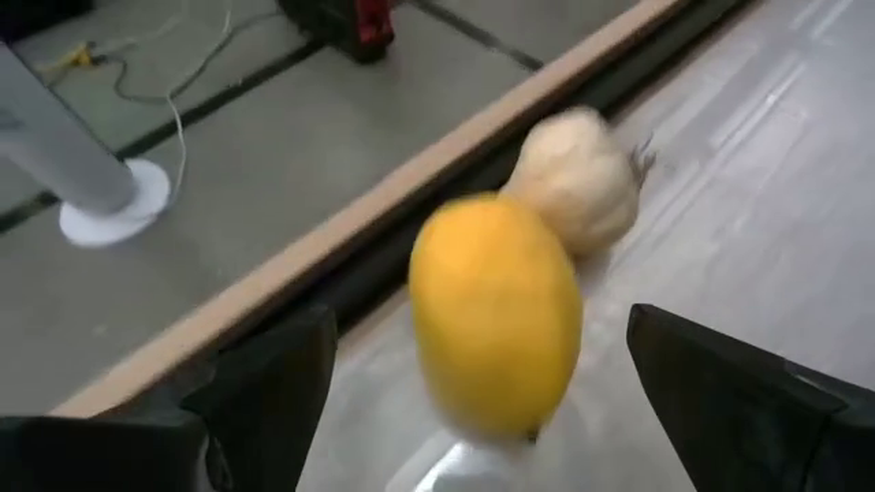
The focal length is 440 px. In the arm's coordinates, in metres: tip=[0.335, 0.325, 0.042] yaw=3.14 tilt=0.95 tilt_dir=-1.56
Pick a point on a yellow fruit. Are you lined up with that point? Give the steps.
Yellow fruit: at (496, 301)
Going straight down, the gripper lands at: (482, 328)
Error right in the image ≈ 0.003 m
Error up in the image ≈ 0.004 m
Image right, in the arm's axes = (cos(yaw), sin(yaw)) = (cos(3.14), sin(3.14)) = (-1.000, 0.002)
Image up, in the arm's axes = (-sin(yaw), cos(yaw)) = (-0.002, -1.000)
Move = error right × image right + error up × image up = 0.003 × (-1.000, 0.002) + 0.004 × (-0.002, -1.000) = (-0.003, -0.004) m
Goal = tip + move = (0.335, 0.325) + (-0.003, -0.004) = (0.332, 0.321) m
Distance to move = √((-0.003)² + (-0.004)²) = 0.005 m
Lined up (within 0.02 m)? 0.005 < 0.02, so yes
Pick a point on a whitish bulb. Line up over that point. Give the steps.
Whitish bulb: at (579, 176)
Going straight down, the gripper lands at: (482, 328)
Error right in the image ≈ 0.031 m
Error up in the image ≈ 0.046 m
Image right, in the arm's axes = (cos(yaw), sin(yaw)) = (cos(3.14), sin(3.14)) = (-1.000, 0.002)
Image up, in the arm's axes = (-sin(yaw), cos(yaw)) = (-0.002, -1.000)
Move = error right × image right + error up × image up = 0.031 × (-1.000, 0.002) + 0.046 × (-0.002, -1.000) = (-0.031, -0.046) m
Goal = tip + move = (0.335, 0.325) + (-0.031, -0.046) = (0.304, 0.279) m
Distance to move = √((-0.031)² + (-0.046)²) = 0.055 m
Lined up already (within 0.02 m)? 0.055 ≥ 0.02, so no
